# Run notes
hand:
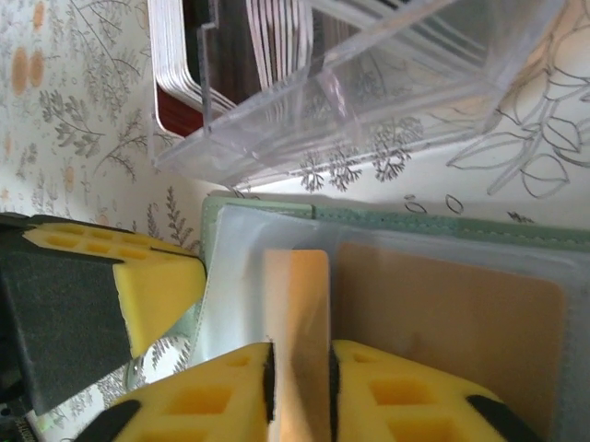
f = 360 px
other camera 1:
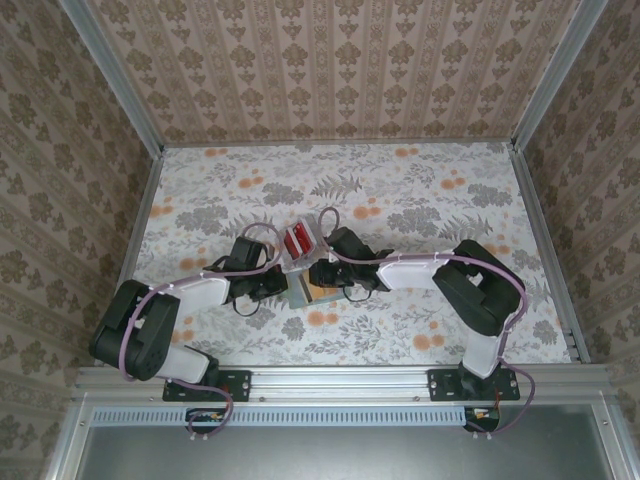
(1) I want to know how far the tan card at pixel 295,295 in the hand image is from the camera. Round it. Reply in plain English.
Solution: The depth is 9 centimetres.
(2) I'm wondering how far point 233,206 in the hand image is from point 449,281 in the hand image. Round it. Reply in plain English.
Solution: Just about 9 centimetres.
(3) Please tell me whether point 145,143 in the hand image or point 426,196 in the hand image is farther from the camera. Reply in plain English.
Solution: It's point 145,143 in the hand image.
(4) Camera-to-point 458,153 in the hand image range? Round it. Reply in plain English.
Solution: Close to 9 centimetres.
